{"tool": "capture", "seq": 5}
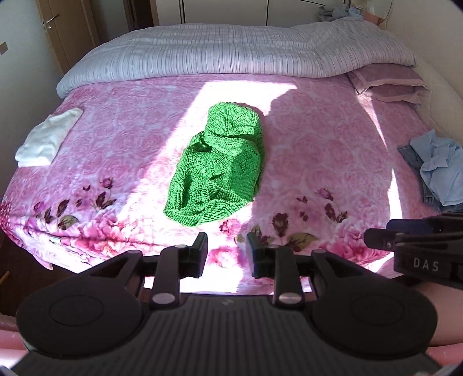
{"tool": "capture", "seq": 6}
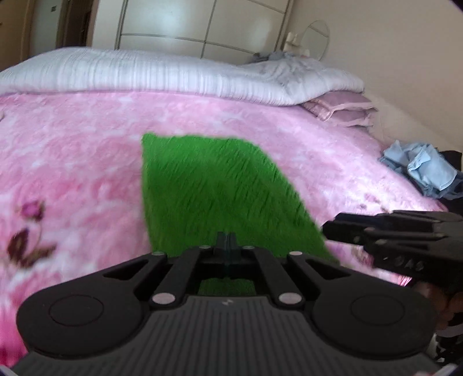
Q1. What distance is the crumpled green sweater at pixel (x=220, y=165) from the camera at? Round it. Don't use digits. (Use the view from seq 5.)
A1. Fifty-two centimetres

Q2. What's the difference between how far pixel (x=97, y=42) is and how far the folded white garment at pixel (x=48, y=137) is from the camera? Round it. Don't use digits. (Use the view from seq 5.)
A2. Ninety-five centimetres

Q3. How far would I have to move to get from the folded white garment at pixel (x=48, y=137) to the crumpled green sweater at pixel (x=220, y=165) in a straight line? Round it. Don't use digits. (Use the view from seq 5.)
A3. Sixty-five centimetres

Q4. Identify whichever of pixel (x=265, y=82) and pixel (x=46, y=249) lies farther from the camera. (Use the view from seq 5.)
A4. Pixel (x=265, y=82)

